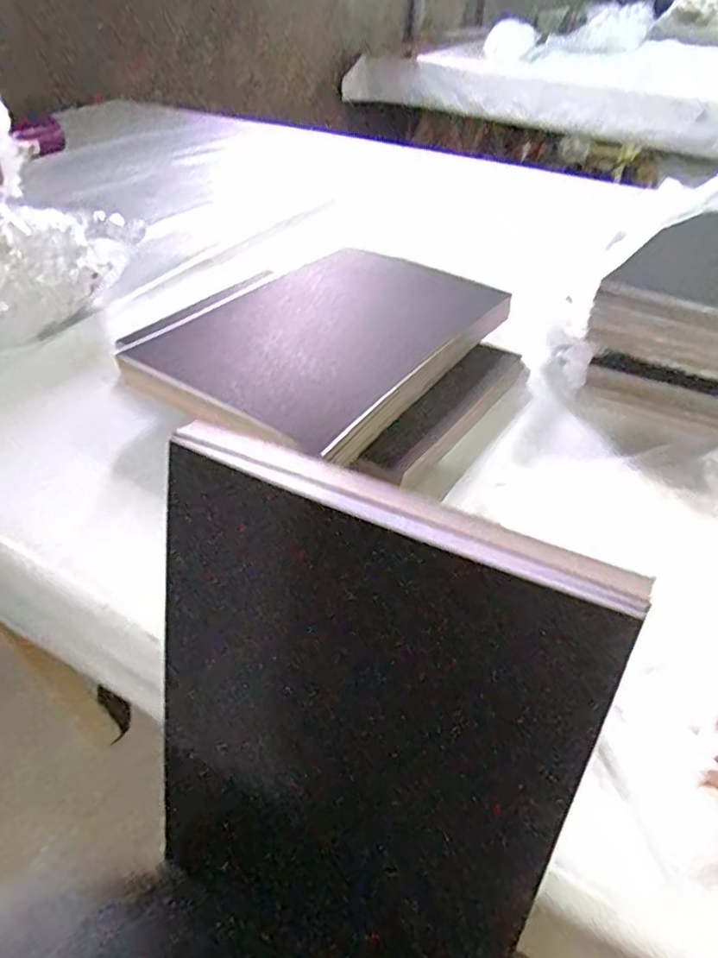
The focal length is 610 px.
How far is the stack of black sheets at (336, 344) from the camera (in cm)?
64.5
